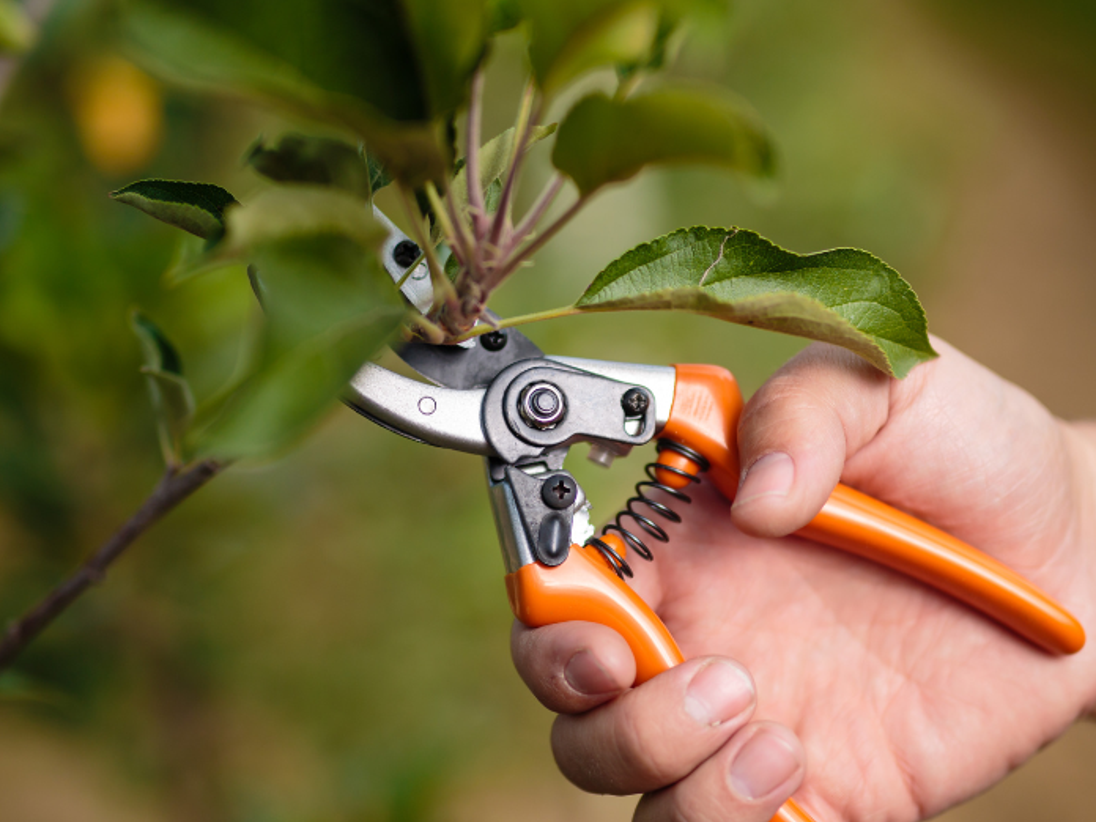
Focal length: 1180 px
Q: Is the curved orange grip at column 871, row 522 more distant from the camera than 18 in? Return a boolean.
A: False
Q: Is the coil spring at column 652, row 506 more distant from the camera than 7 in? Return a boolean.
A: True
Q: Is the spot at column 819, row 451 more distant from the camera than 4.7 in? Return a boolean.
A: True
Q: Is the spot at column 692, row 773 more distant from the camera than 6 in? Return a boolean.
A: True
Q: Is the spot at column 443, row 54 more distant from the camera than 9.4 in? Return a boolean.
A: False
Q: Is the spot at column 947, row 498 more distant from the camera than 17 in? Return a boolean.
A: False
